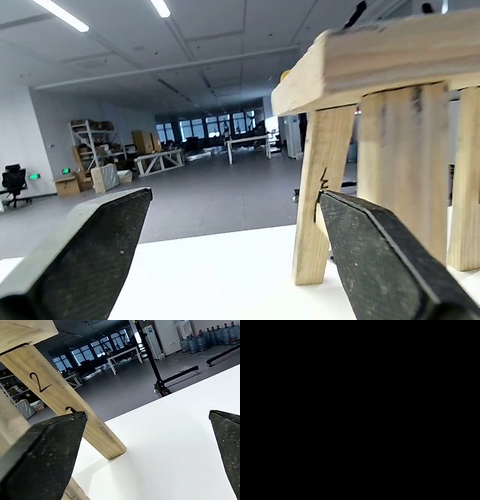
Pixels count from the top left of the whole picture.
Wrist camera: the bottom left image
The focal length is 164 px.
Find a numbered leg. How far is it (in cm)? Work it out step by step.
Location: (56, 398)
Endpoints: (54, 412), (74, 391)
Apparent size = √((74 - 54)² + (412 - 391)²) = 29 px
True size ≈ 4.2 cm
Depth = focal length × true size / apparent size = 164 × 4.2 / 29 = 23.8 cm
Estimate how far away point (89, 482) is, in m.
0.261
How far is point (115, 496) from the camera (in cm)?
21.6
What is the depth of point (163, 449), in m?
0.263
